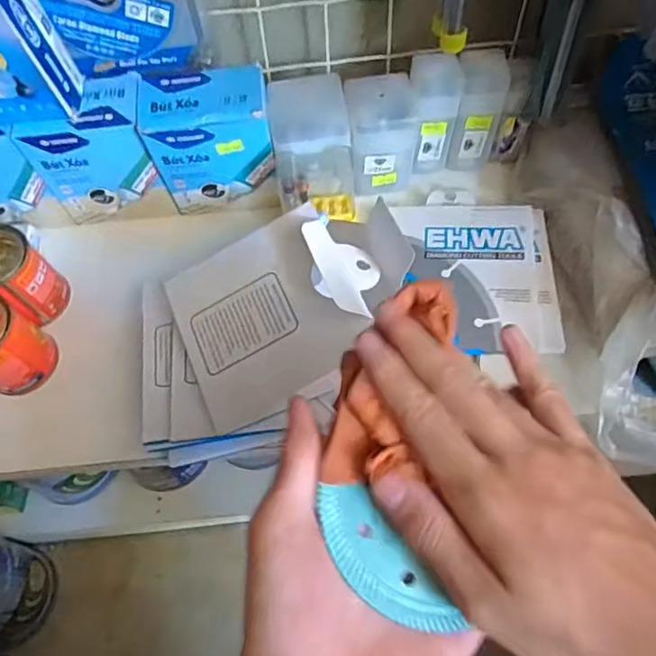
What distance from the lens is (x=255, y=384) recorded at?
392 millimetres

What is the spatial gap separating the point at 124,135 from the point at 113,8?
0.087 metres

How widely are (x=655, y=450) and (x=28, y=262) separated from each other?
17.97 inches

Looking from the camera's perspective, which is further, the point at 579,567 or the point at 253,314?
the point at 253,314

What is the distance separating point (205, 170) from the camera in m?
0.446

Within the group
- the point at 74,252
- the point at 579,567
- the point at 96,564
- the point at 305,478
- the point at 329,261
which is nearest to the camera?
the point at 579,567

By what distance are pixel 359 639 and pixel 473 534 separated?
62 millimetres

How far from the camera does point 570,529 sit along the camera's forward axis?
21.3cm

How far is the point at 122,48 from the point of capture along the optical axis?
42.5 centimetres

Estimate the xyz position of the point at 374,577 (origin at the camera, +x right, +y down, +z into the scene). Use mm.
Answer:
(20, 105, 235)

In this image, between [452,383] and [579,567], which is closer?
[579,567]

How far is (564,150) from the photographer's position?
45.5cm

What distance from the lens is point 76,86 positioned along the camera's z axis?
40.3cm

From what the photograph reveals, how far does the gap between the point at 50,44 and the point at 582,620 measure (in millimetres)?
442

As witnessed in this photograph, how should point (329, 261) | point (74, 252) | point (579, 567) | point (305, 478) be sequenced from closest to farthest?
1. point (579, 567)
2. point (305, 478)
3. point (329, 261)
4. point (74, 252)

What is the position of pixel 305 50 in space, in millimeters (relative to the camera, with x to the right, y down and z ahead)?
(-19, -239, 478)

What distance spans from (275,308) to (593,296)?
0.233m

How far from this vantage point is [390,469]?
0.238m

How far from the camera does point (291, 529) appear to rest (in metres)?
0.230

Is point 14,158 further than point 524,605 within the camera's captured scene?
Yes

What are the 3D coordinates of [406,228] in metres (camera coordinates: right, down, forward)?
(0.066, -0.084, 0.467)

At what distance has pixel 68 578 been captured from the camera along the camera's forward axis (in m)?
0.695
